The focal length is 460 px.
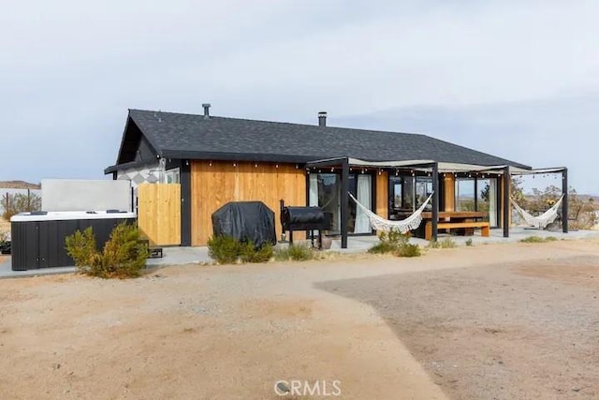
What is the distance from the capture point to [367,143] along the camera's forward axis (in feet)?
53.9

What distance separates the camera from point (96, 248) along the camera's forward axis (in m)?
8.30

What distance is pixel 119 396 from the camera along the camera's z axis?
9.98 feet

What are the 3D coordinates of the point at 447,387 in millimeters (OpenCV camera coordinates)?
(1029, 1299, 3213)

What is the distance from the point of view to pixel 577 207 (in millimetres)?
19328

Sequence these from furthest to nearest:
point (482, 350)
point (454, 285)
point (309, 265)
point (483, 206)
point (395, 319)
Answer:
point (483, 206), point (309, 265), point (454, 285), point (395, 319), point (482, 350)

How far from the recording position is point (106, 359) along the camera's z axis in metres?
3.74

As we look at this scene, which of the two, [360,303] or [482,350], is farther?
[360,303]

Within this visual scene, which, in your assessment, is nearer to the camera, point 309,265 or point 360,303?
point 360,303

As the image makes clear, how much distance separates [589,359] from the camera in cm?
375

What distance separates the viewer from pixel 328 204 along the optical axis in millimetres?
13883

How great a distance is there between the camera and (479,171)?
1498 centimetres

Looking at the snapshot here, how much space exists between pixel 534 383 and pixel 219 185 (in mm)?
9771

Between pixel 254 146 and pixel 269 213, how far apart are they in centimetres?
352

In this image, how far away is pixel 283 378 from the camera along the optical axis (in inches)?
131

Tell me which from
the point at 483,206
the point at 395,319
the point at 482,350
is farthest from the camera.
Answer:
the point at 483,206

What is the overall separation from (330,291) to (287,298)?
737 mm

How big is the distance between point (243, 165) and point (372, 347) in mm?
8946

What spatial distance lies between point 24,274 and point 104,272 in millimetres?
1344

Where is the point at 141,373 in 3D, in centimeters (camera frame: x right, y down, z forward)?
(-117, 129, 344)

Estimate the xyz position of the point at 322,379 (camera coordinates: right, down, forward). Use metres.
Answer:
(0.16, 1.29, 3.32)

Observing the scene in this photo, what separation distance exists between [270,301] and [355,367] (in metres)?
2.41

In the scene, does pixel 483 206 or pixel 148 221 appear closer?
pixel 148 221
